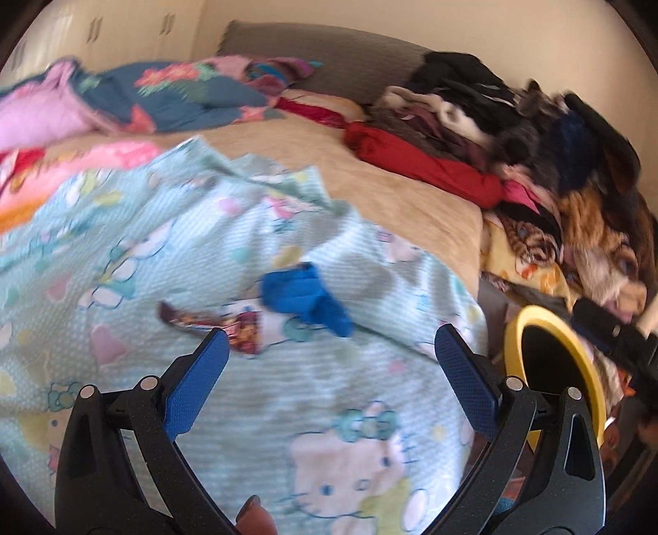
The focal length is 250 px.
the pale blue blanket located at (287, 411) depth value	15 cm
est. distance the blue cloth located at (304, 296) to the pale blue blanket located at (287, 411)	9 cm
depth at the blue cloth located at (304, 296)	20 cm
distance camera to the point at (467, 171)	67 cm
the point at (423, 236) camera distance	41 cm
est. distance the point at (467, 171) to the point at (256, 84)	93 cm
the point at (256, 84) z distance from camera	88 cm
